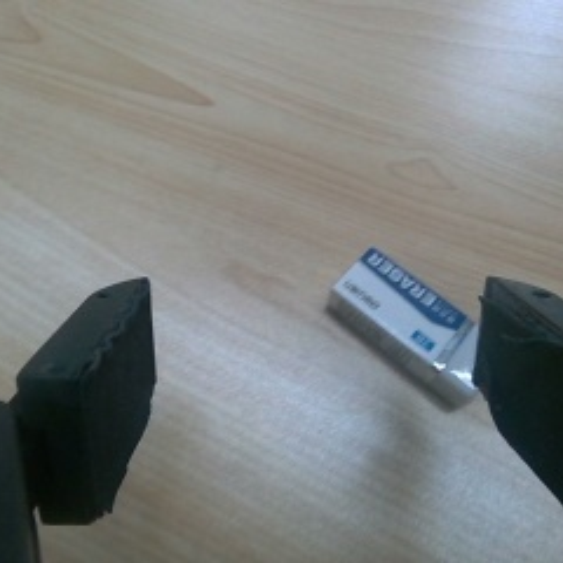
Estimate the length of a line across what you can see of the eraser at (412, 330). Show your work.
Actual size ≈ 2.0 cm
Edges: (390, 357), (441, 296)
Size in pixels = √((441 - 390)² + (357 - 296)²) = 80 px
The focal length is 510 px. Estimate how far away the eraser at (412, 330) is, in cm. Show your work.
Distance = focal length · actual size / size in pixels = 510 · 2.0 / 80 = 12.8 cm
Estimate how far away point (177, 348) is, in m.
0.134
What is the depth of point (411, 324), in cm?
12.8
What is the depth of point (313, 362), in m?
0.133
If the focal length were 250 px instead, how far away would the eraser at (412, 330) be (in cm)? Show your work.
Distance = focal length · actual size / size in pixels = 250 · 2.0 / 80 = 6.2 cm
